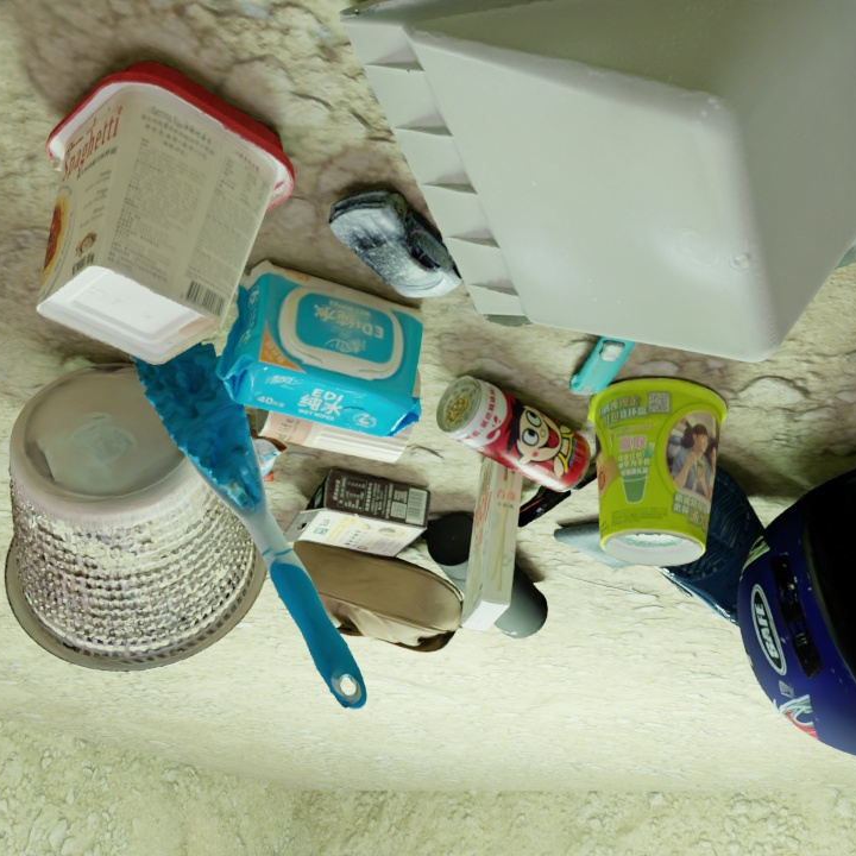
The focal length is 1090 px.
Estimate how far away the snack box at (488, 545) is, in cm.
94.6
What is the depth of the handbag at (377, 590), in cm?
121.4
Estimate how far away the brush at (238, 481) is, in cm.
78.6
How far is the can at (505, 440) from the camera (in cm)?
88.7
